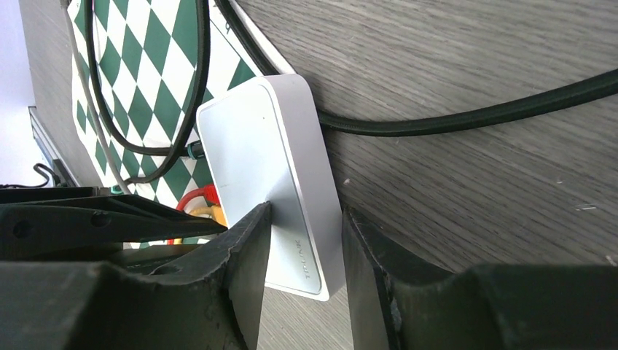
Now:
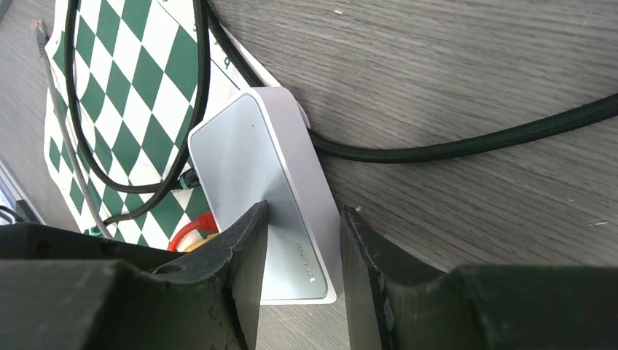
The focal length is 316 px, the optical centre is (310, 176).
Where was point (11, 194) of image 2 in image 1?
[48, 153]
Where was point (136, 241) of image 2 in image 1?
[151, 200]
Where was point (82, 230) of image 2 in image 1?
[106, 188]
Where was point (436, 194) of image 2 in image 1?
[423, 169]
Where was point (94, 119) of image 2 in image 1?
[112, 84]
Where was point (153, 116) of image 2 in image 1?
[162, 81]
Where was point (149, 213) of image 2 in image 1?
[161, 178]
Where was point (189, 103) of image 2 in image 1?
[194, 69]
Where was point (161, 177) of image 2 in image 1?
[171, 142]
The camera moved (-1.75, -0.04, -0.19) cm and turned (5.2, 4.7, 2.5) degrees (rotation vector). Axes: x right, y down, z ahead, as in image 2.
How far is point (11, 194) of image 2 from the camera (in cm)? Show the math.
Match in image 1: (48, 153)
Lens distortion: small
Corrected for the turn = (48, 153) rotated by (-5.2, -4.7, -2.5) degrees = (1, 194)
Parallax in x = 1 − 11 = -10 px
Pixels from centre = 1 − 310 = -309 px
Depth = (focal length × move right − pixels from centre × move ahead) / parallax = (316 × (-1.75) − (-309) × (-0.19)) / (-10) = (-553 − 58.71) / (-10) = -611.71 / (-10) = 61.2 cm
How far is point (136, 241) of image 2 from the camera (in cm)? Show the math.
Match in image 1: (151, 200)
Lens distortion: small
Corrected for the turn = (151, 200) rotated by (-5.2, -4.7, -2.5) degrees = (117, 239)
Parallax in x = 117 − 136 = -19 px
Pixels from centre = 117 − 310 = -193 px
Depth = (focal length × move right − pixels from centre × move ahead) / parallax = (316 × (-1.75) − (-193) × (-0.19)) / (-19) = (-553 − 36.67) / (-19) = -589.67 / (-19) = 31.0 cm
